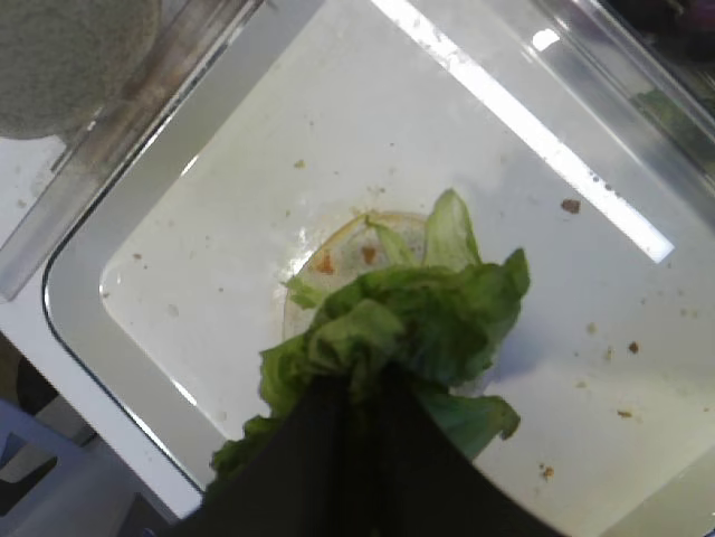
1. please estimate depth for the surface at column 689, row 172
A: 1033 millimetres B: 354 millimetres C: 605 millimetres D: 207 millimetres
D
2. How far is it from the surface at column 121, row 326 over to the surface at column 197, row 267?
A: 48 millimetres B: 18 millimetres C: 30 millimetres D: 78 millimetres
A
3. How far would I have to move to get from the surface at column 524, row 132 to the surface at column 241, row 375 in a straight line?
A: 90 millimetres B: 160 millimetres C: 29 millimetres D: 51 millimetres
B
4. i need the depth for the surface at column 423, row 205
A: 124 millimetres B: 224 millimetres
B
5. What's the range from the camera to the surface at column 184, row 189?
A: 135 millimetres B: 75 millimetres C: 243 millimetres
C
6. For this image, determine the depth of the surface at column 121, row 326.
A: 256 millimetres B: 123 millimetres
A
